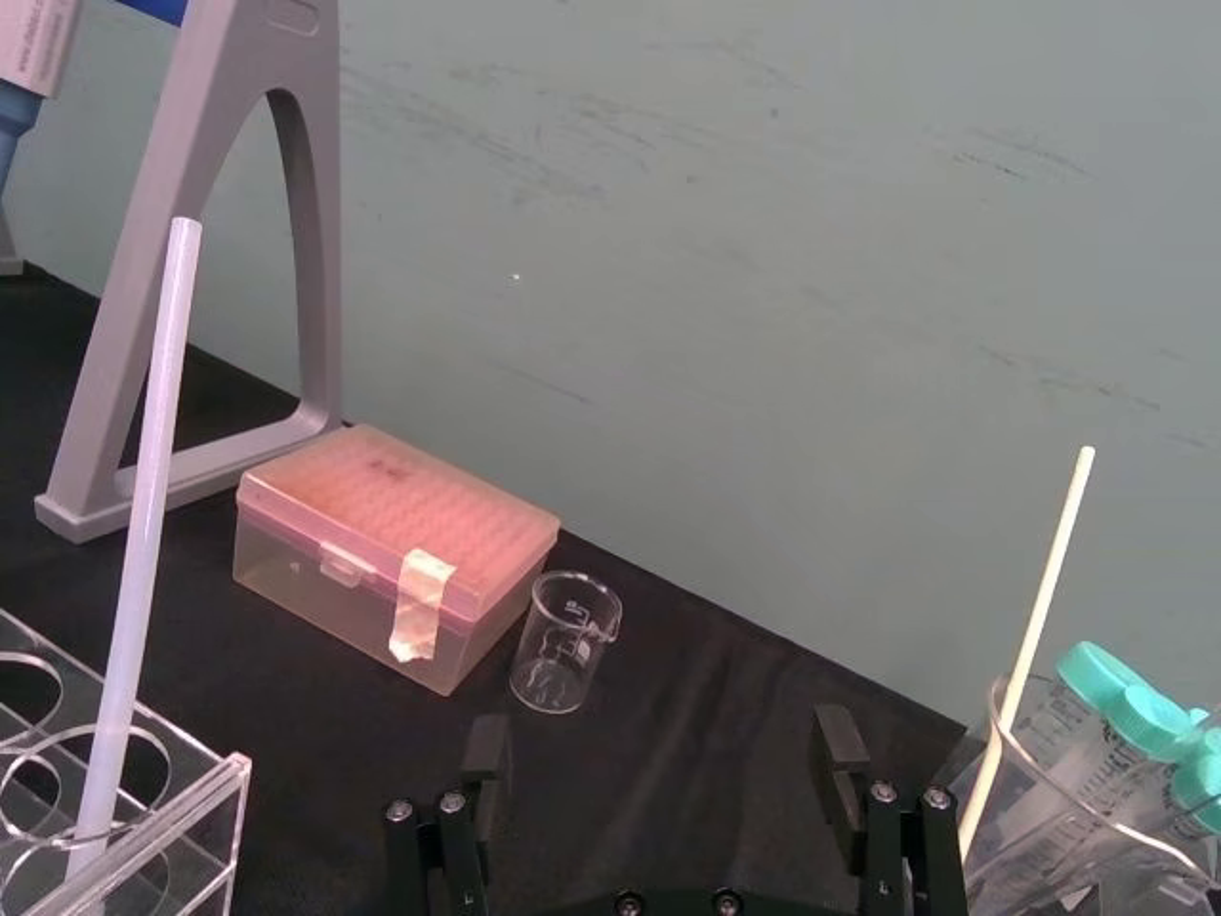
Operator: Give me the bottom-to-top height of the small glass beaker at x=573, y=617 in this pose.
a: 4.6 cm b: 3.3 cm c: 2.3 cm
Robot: a
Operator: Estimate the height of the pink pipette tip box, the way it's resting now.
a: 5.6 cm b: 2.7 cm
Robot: a
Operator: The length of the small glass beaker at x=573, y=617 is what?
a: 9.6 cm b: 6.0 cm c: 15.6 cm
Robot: b
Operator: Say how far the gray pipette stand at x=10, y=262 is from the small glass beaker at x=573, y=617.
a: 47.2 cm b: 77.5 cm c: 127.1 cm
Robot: a
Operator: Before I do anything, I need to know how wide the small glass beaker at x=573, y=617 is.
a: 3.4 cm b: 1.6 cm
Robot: a
